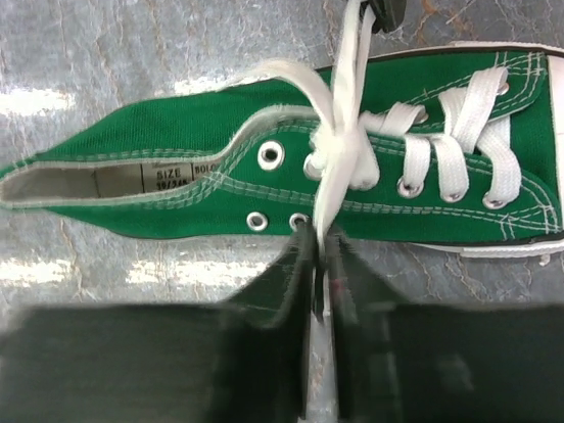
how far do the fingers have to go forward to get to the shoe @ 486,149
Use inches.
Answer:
about 0.9 inches
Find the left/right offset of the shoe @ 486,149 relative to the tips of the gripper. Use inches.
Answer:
right 2.4 inches
